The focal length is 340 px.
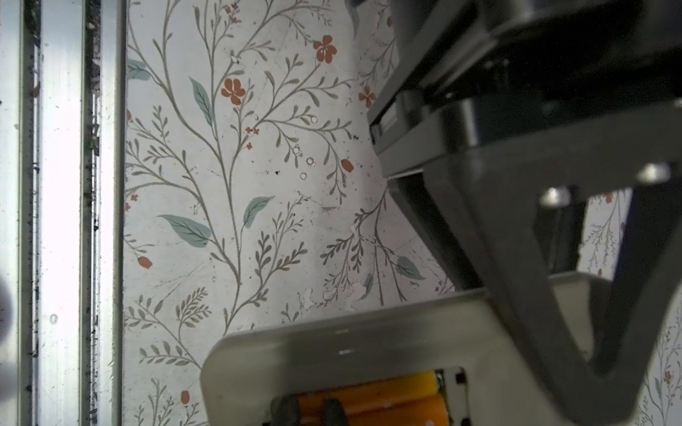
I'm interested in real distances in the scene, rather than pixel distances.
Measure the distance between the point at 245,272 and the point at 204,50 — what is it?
0.466 feet

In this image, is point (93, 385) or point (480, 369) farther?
point (93, 385)

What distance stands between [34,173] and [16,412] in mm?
128

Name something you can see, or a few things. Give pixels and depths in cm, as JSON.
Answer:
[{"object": "remote control", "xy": [353, 351], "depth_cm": 9.4}]

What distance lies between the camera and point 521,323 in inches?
3.45

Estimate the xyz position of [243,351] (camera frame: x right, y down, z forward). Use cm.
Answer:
(-2.8, 3.8, 9.3)

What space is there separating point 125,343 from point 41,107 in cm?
13.9

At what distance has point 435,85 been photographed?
8.9cm

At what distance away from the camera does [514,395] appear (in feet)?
0.320

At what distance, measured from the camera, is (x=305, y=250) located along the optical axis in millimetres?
247

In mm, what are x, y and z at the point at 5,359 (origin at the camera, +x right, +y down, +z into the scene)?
(-188, 77, 168)

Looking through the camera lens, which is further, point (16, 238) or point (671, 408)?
point (671, 408)

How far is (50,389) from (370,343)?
0.675 ft

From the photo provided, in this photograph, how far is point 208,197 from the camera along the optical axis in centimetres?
21.8

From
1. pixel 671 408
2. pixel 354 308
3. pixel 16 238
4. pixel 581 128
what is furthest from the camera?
pixel 671 408

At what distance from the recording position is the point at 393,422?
9.5 centimetres

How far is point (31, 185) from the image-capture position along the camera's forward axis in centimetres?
17.7

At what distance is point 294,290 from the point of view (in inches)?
9.53
